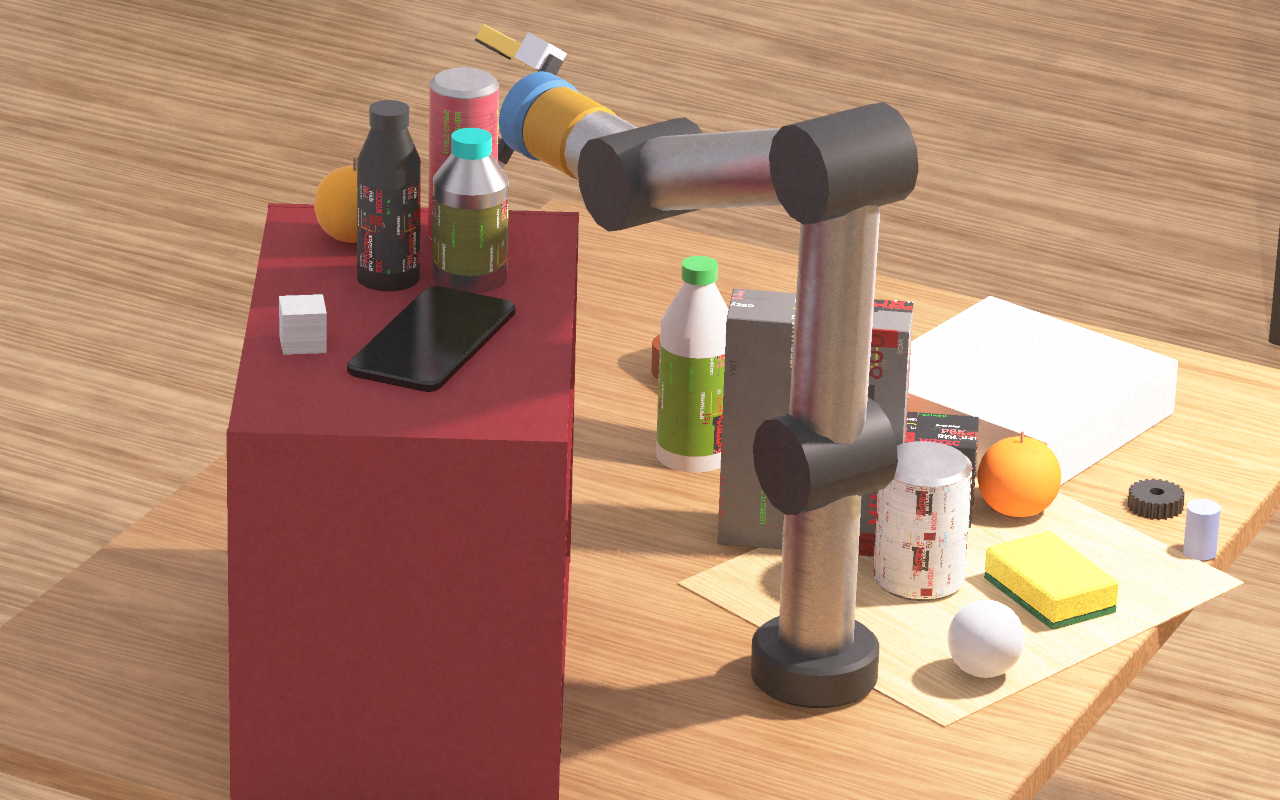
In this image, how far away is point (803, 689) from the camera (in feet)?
12.680

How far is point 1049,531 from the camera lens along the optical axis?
4082mm

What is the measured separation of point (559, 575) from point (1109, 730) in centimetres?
166.1

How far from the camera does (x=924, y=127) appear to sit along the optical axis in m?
6.566

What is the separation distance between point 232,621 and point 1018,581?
70.1cm

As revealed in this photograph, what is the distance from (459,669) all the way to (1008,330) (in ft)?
2.824

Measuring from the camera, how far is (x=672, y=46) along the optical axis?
678.5 centimetres

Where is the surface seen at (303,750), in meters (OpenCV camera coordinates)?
(-0.248, 0.258, 3.708)

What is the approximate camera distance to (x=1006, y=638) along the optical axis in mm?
3892

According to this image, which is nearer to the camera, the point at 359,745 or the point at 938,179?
the point at 359,745

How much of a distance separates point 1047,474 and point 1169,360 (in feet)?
0.788

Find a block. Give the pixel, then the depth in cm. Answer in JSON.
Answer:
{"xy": [302, 324], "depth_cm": 369.5}

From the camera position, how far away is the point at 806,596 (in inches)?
151.68

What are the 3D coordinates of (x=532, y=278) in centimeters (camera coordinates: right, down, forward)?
(-8.2, -9.3, 383.2)

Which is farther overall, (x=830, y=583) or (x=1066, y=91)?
(x=1066, y=91)

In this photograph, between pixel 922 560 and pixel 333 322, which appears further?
pixel 922 560

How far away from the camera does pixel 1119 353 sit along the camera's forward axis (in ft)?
14.198

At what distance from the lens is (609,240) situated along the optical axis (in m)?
4.628
